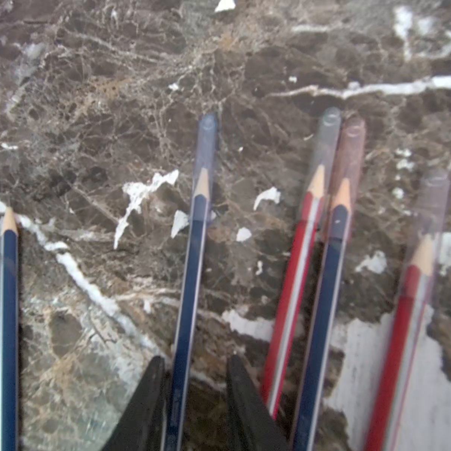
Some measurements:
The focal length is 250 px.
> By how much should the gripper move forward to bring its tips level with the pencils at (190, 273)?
23mm
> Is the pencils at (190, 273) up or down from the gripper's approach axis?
Up
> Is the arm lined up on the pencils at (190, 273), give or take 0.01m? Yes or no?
No
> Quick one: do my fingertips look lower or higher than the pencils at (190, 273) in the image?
Lower
